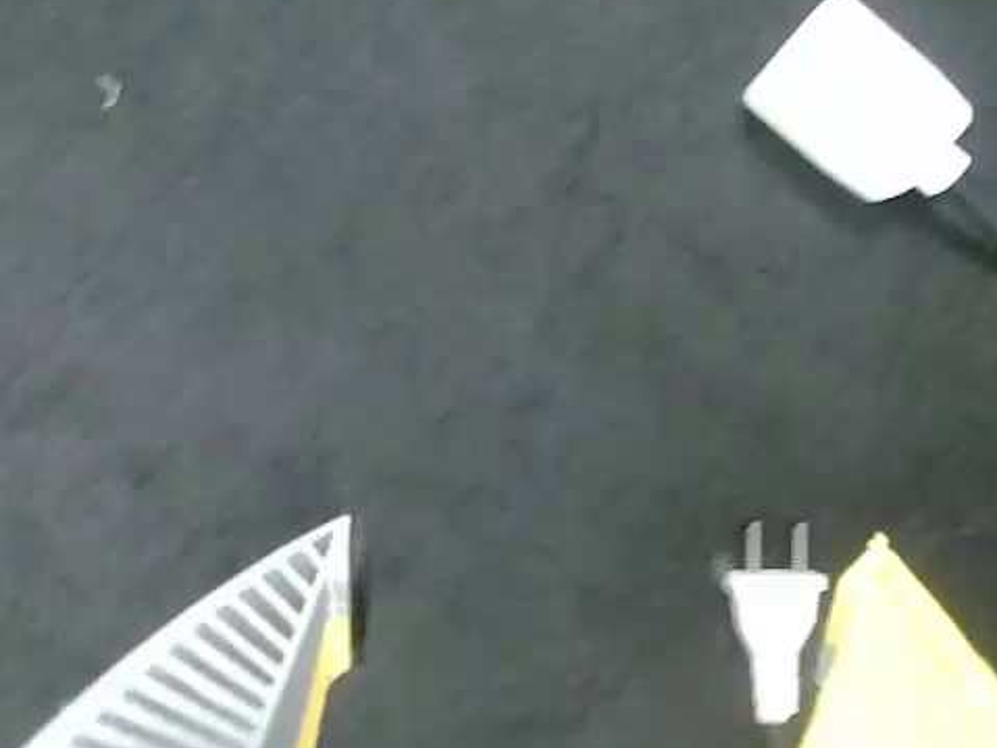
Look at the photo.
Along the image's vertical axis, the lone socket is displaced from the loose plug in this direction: up.
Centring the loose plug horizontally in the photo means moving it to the left.
